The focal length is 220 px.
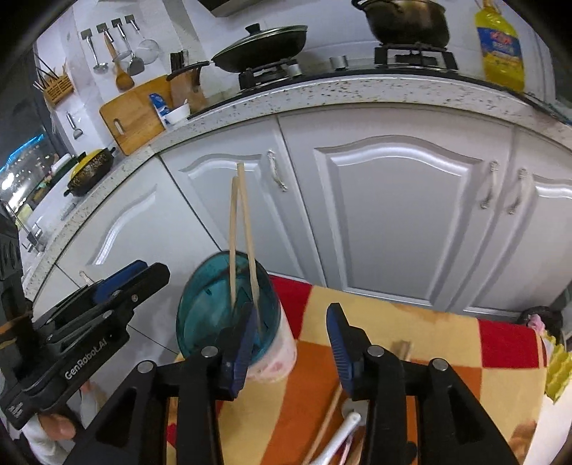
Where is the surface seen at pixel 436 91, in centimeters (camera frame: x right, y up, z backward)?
(20.8, 22.8, -19.1)

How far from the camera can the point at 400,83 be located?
0.210 meters

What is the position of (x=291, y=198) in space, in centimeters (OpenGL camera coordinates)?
(0.8, 13.3, -52.2)

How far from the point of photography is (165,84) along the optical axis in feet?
2.242

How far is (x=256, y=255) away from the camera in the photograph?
0.823m

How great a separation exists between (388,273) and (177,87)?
109.7cm

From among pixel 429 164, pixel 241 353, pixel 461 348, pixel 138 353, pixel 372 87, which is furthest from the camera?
pixel 138 353

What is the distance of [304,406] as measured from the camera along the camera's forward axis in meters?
0.224

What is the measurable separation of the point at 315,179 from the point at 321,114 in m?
0.148

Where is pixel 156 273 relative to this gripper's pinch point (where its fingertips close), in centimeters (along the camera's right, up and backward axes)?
(-9.6, 2.2, -1.0)

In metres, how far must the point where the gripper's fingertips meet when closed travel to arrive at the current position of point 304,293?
0.212

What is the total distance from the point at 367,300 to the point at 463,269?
373 millimetres

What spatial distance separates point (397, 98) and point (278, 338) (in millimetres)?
348

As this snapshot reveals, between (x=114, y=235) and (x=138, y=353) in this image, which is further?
(x=138, y=353)

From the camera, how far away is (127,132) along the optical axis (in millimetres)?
630

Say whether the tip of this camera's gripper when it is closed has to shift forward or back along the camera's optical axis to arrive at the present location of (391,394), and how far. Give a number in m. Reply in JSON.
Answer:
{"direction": "back", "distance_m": 0.074}

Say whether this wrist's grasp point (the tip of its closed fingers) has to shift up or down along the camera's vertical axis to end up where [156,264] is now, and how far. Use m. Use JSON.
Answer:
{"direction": "up", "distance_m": 0.029}

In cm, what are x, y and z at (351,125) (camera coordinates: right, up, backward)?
(10.9, 22.1, -32.1)

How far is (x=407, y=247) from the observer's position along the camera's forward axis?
48.0 centimetres

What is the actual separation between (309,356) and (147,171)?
672 millimetres

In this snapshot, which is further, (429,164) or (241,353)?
(429,164)

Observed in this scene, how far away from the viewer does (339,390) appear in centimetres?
22.4

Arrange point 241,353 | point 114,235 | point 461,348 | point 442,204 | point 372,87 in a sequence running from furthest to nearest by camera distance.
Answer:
point 114,235 > point 442,204 > point 372,87 > point 461,348 > point 241,353

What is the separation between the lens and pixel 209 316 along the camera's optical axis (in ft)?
0.808

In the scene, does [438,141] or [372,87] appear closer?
[372,87]

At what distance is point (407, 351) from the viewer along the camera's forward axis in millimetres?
230

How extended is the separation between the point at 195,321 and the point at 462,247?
54.7 centimetres
